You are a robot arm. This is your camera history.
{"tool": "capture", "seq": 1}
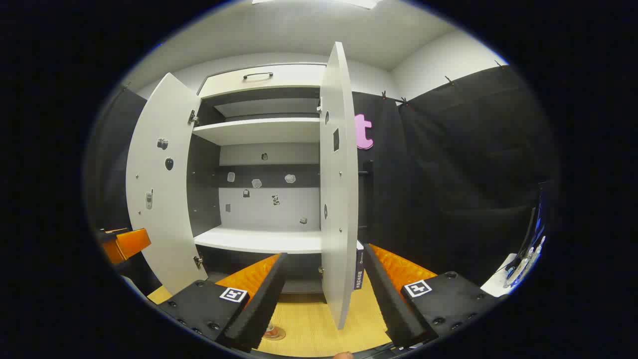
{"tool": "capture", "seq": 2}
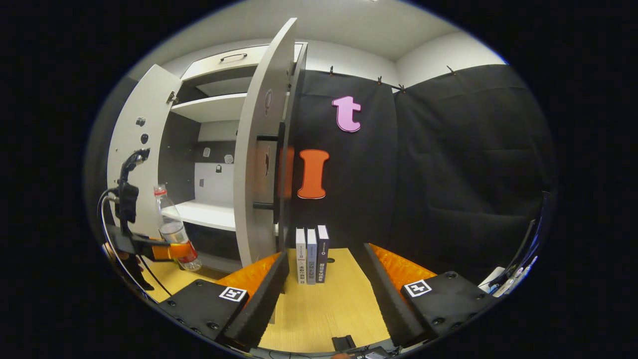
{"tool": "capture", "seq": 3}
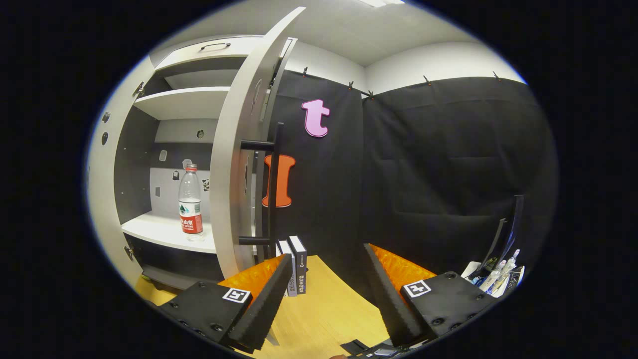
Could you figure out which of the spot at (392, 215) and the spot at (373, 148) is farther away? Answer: spot at (373, 148)
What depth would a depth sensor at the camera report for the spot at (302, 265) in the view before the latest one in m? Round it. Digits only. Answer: 0.56
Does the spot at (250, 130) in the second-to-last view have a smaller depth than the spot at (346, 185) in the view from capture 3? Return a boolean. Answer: True
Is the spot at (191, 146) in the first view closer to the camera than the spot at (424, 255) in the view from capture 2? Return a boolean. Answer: True
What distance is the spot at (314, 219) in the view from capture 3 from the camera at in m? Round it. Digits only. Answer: 0.97
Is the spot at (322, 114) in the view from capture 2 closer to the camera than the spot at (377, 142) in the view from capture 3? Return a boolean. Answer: True
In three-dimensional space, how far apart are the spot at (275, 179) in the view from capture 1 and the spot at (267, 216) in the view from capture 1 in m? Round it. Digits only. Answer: 0.22
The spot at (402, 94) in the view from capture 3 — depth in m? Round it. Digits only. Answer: 0.91
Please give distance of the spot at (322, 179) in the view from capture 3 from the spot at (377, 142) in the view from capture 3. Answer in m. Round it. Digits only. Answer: 0.53
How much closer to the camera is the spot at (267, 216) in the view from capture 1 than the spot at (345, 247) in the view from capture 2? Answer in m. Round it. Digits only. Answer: 0.26
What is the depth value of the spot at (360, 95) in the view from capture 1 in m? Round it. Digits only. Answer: 1.09
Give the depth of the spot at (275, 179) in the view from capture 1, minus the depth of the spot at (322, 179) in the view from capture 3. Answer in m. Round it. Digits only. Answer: -0.22
